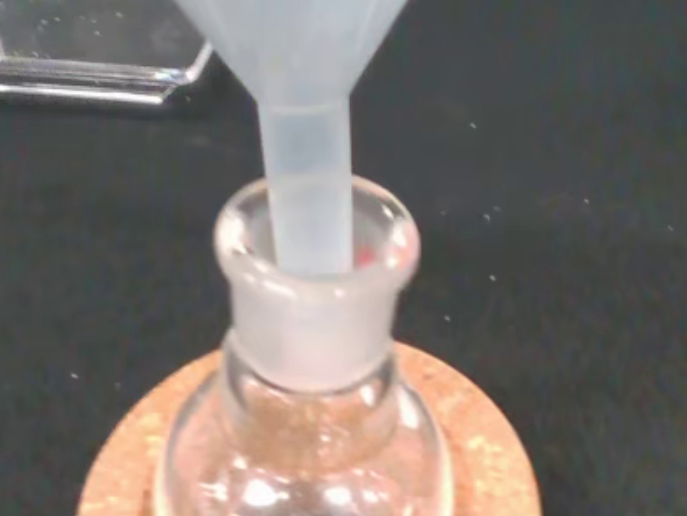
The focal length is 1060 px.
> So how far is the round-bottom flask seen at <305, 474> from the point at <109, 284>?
about 123 millimetres
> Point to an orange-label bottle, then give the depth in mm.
I can't answer that: there isn't an orange-label bottle in the photo.
